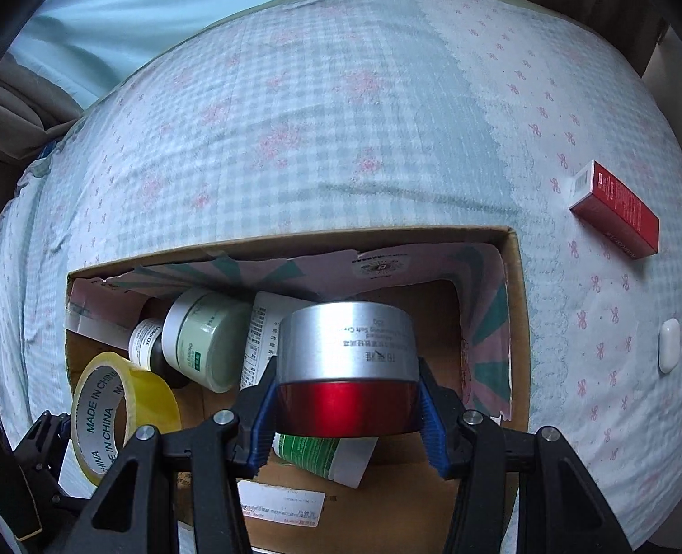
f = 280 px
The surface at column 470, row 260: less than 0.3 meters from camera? yep
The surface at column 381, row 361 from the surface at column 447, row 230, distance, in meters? 0.063 meters
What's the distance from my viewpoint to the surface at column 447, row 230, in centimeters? 11.2 centimeters from the camera.
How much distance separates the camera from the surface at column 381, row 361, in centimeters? Looks like 8.7 centimeters.
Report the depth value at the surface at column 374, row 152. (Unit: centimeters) Around 23.0 centimeters.
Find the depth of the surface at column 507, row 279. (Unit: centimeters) The depth is 10.9 centimeters.
